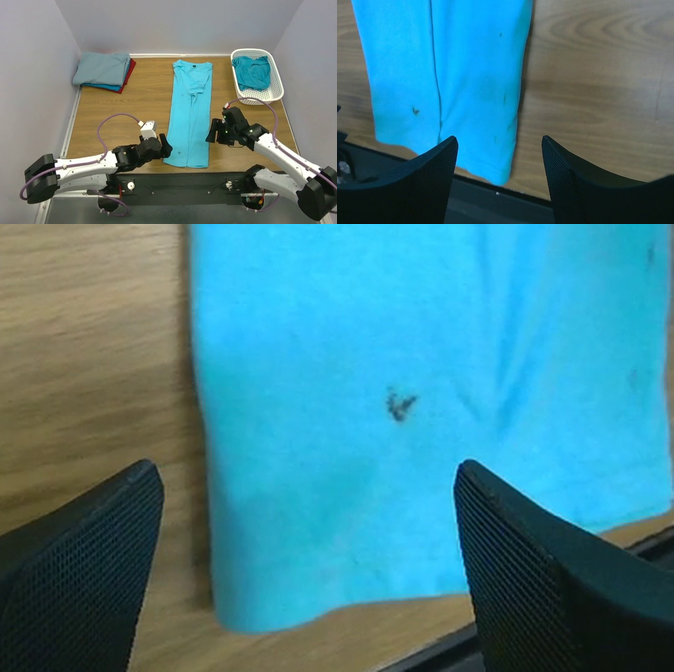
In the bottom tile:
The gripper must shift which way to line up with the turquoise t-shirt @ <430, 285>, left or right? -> Right
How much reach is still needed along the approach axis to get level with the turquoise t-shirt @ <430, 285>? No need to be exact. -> 4 in
